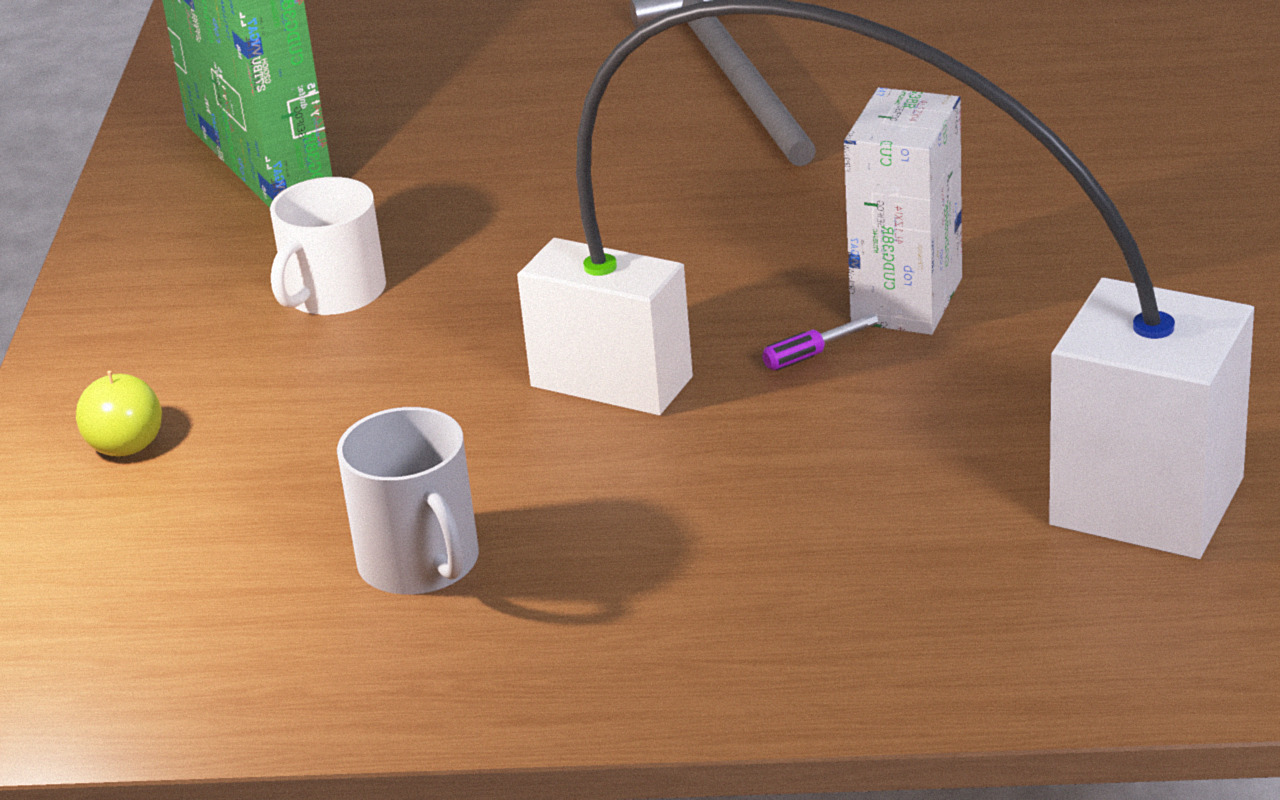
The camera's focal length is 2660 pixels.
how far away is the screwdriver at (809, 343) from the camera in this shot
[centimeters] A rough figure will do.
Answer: 201 cm
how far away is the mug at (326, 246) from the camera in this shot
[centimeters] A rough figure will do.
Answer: 210 cm
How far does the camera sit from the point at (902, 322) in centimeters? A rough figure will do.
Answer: 204 cm
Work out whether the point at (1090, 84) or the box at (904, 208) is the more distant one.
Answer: the point at (1090, 84)
